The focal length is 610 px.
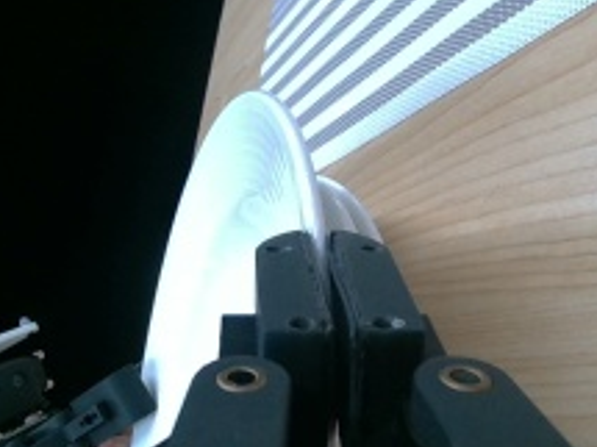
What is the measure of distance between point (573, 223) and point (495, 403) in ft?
0.39

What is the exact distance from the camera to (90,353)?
3.705ft

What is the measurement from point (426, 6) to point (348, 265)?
206 millimetres

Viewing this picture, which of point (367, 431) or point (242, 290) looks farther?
point (242, 290)

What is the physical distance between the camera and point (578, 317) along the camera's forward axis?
16.0 centimetres

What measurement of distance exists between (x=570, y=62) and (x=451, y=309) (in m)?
0.09

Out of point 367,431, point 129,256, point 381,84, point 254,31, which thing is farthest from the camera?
point 129,256

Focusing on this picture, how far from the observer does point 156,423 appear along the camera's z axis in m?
0.24

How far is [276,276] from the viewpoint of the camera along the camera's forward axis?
92mm

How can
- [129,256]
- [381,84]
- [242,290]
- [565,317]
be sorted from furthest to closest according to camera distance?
[129,256] > [381,84] > [242,290] > [565,317]

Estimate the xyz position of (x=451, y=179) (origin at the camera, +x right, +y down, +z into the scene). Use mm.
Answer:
(55, -16, 223)

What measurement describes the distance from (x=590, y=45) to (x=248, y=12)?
0.42 metres

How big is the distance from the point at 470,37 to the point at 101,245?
1035 millimetres

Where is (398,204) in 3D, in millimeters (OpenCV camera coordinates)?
(41, -8, 251)

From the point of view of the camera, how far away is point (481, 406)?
0.07 metres

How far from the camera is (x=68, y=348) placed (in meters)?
1.11

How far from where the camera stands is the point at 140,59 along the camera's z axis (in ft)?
4.02

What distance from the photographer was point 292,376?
7.8 centimetres

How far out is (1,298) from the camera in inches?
42.07

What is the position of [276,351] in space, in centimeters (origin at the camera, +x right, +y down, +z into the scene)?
(-0.3, 1.7, 7.8)

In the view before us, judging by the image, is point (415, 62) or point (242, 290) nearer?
point (242, 290)

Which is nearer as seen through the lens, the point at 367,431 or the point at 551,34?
the point at 367,431

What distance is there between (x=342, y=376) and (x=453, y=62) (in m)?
0.18
